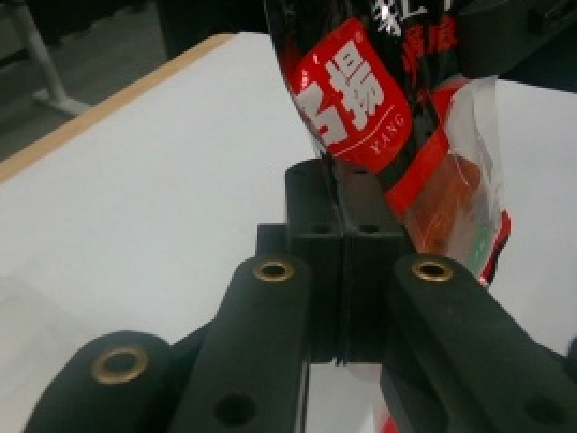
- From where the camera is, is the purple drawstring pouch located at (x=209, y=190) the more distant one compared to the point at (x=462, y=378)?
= Not in view.
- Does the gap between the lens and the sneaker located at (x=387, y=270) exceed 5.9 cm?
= No sneaker in view.
- Find the pouch. Give the pixel, then the depth in cm.
= (x=354, y=93), 10 cm
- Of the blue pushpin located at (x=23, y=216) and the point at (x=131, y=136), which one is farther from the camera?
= Not in frame.
